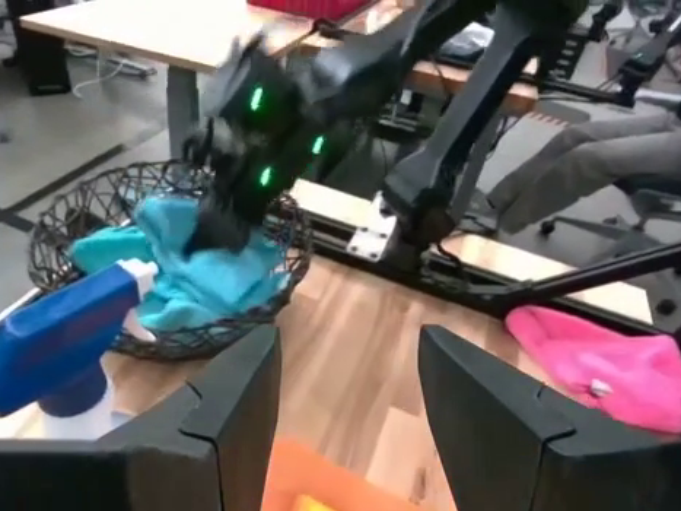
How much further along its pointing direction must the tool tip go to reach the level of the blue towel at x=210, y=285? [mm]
Approximately 358 mm.

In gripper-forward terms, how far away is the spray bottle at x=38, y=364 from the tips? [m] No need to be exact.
0.08 m in the pointing direction.

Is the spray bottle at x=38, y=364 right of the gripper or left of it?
That's left.

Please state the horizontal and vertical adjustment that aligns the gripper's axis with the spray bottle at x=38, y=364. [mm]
The alignment correction needed for the spray bottle at x=38, y=364 in the end effector's frame is 132 mm to the left and 56 mm down.

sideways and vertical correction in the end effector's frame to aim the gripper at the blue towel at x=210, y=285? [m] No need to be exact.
To line the gripper up with the blue towel at x=210, y=285 in its own frame, it should move 0.12 m to the left and 0.13 m down.

